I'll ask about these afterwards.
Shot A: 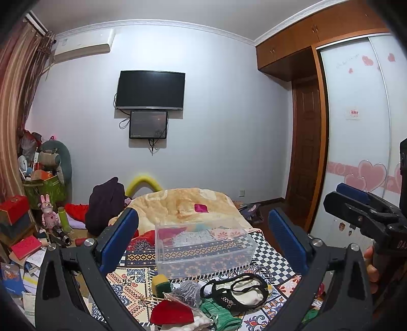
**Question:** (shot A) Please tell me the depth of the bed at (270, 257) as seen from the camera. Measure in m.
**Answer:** 0.38 m

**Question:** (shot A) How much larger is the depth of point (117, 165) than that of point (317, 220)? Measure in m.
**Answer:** 0.34 m

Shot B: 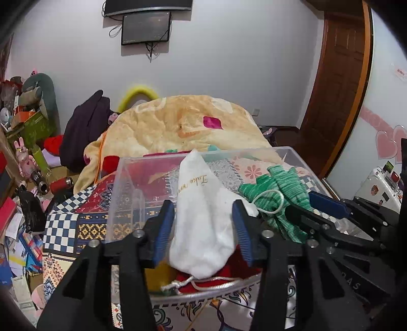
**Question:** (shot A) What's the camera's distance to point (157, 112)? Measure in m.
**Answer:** 1.50 m

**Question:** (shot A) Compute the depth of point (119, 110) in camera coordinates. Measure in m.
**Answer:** 1.43 m

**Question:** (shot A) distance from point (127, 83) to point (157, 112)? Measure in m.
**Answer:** 0.48 m

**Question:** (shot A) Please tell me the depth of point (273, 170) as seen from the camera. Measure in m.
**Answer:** 2.25 m

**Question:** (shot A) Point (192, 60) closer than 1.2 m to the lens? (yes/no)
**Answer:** no

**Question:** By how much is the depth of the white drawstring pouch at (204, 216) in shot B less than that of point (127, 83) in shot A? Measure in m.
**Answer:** 1.22 m

